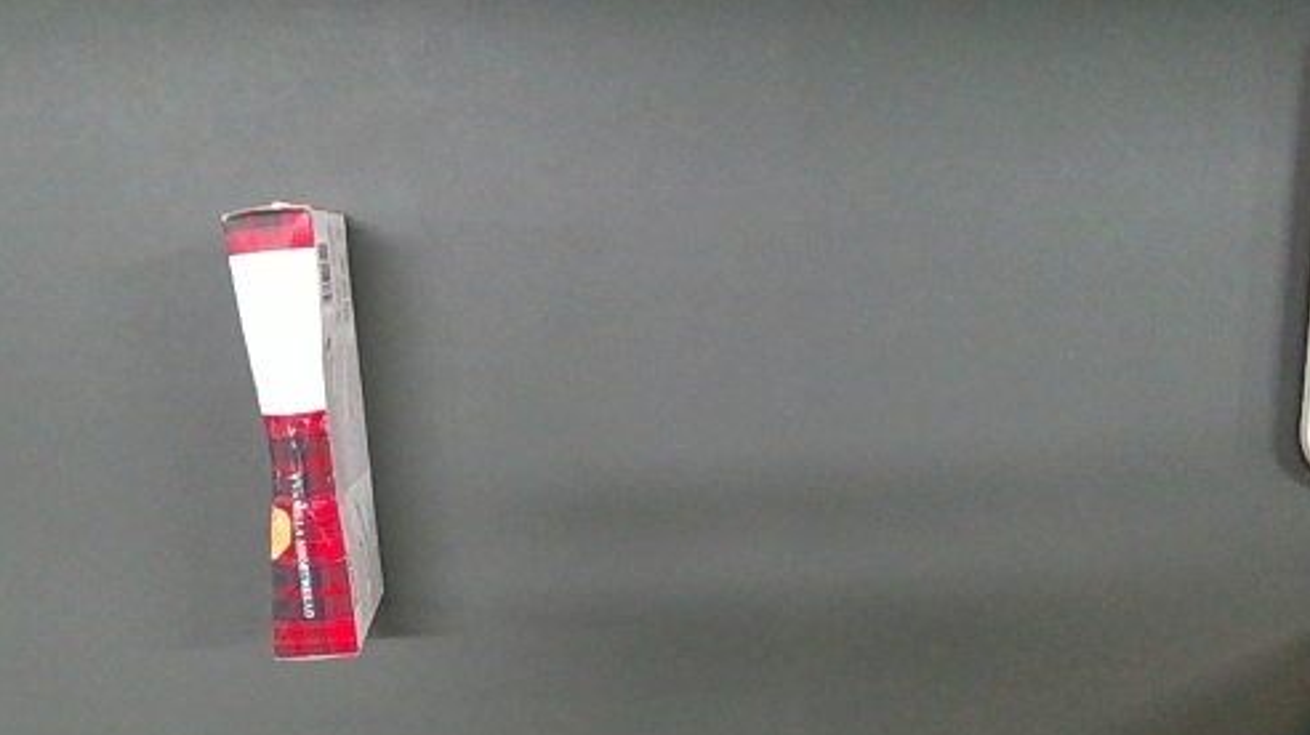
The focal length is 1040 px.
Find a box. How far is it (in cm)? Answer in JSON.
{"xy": [288, 264], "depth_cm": 43.0}
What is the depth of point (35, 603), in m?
0.552
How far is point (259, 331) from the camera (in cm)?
44.5
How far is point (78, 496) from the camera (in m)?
0.542
